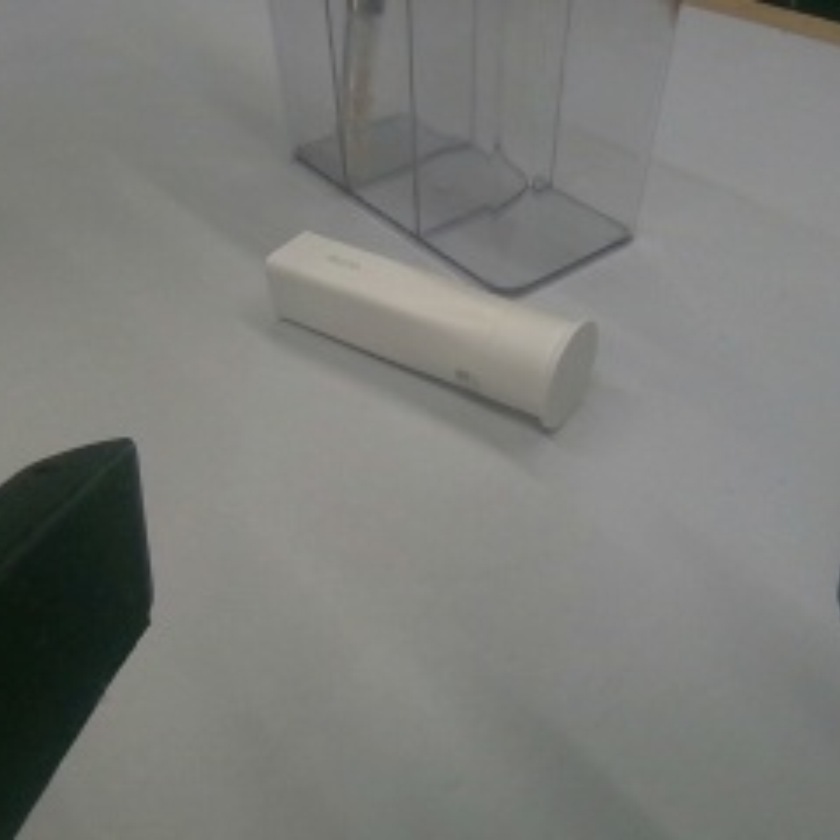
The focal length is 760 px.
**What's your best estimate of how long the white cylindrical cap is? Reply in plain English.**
In the real world, the longest dimension of the white cylindrical cap is about 9.0cm.

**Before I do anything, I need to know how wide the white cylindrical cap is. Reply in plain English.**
The white cylindrical cap is roughly 2.4cm across.

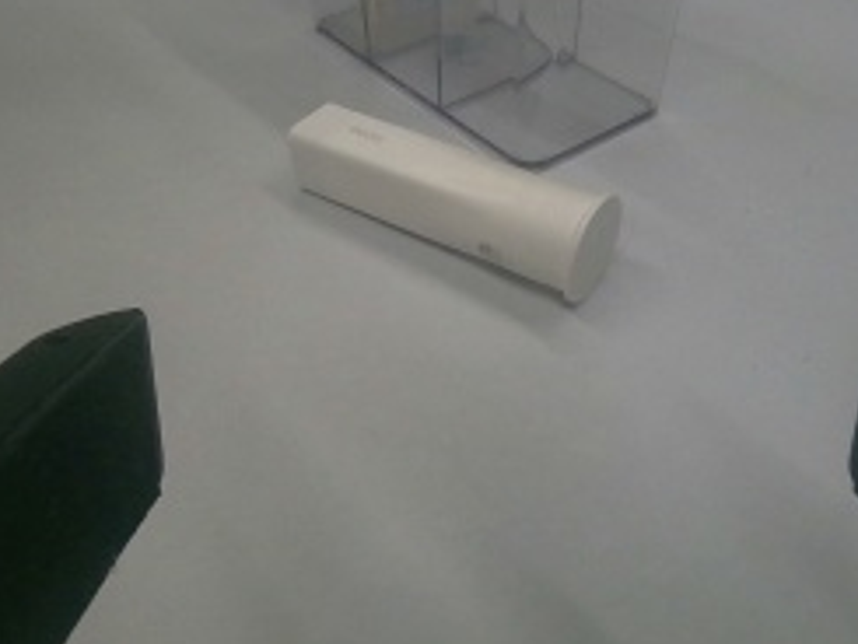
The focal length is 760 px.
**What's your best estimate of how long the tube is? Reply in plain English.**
In the real world, the longest dimension of the tube is about 9.0cm.

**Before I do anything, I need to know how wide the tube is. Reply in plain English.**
The tube is roughly 2.3cm across.

